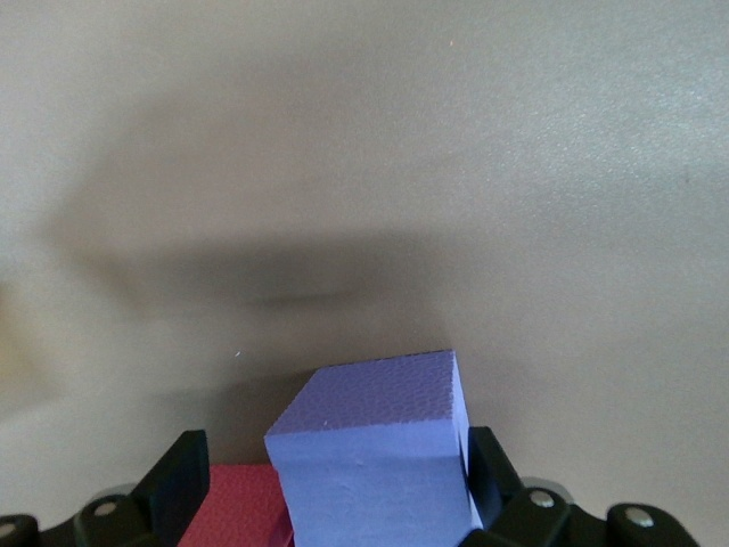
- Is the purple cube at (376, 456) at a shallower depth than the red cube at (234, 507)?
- Yes
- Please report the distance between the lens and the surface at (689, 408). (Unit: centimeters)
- The camera is 17.1 cm from the surface at (689, 408).
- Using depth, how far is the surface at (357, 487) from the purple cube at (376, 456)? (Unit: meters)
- Straight line: 0.013 m.
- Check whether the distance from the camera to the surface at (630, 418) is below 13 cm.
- No
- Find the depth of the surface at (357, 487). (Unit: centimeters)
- Estimated at 13.5 cm.
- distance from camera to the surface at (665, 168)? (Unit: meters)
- The surface at (665, 168) sits about 0.159 m away.
